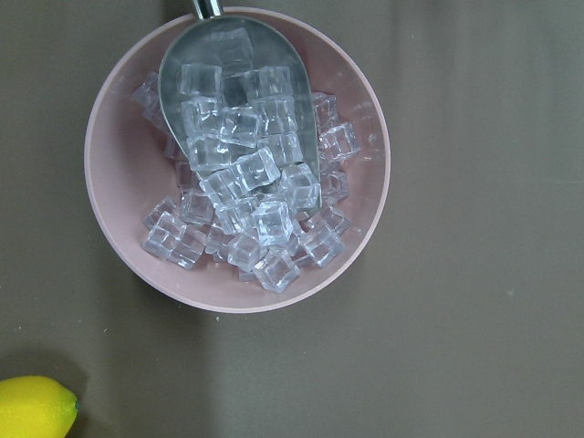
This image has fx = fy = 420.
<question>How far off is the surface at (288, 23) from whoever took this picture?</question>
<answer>I'd estimate 27.7 centimetres.</answer>
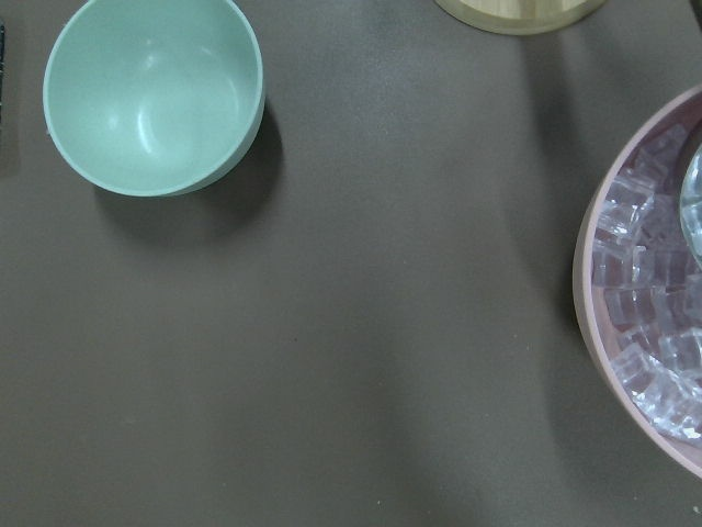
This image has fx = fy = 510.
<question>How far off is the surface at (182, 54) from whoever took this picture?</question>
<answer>I'd estimate 34.8 centimetres.</answer>
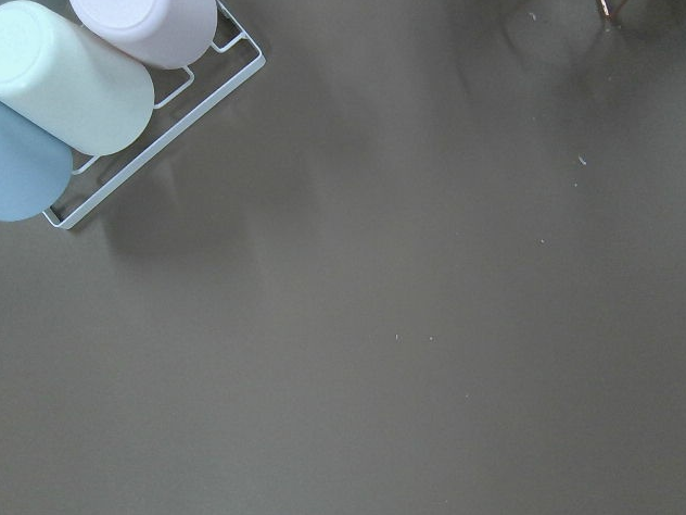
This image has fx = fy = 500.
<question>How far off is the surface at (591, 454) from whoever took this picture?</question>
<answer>I'd estimate 38.1 centimetres.</answer>
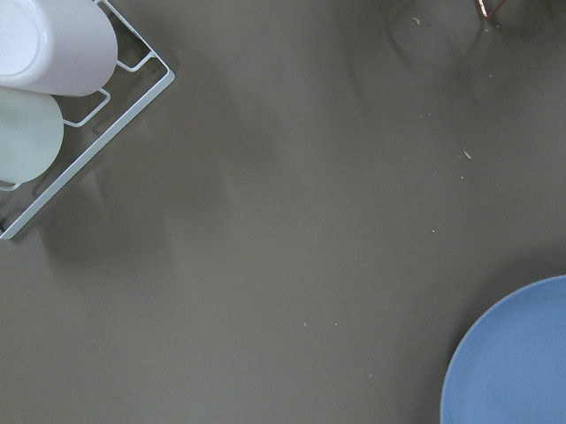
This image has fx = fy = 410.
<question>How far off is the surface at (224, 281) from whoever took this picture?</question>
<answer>I'd estimate 37.3 centimetres.</answer>
